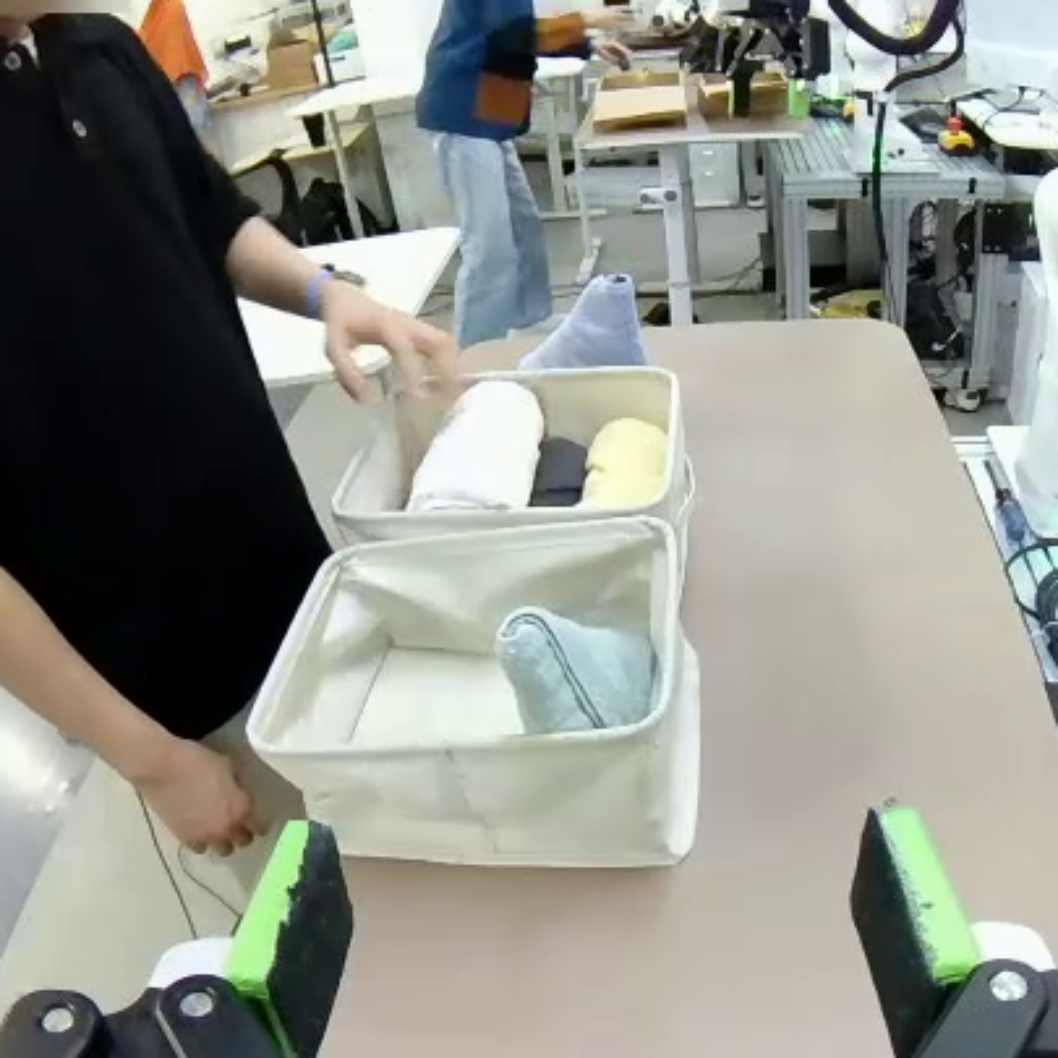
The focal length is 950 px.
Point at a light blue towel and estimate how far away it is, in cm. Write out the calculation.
Location: (583, 677)
Edges: (576, 623), (576, 730)
Size in pixels = 730 - 623 = 107 px
Actual size ≈ 6.4 cm
Distance from the camera = focal length × actual size / size in pixels = 950 × 6.4 / 107 = 56.8 cm
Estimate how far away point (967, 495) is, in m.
0.887
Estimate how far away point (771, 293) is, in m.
3.220
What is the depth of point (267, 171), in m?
3.280
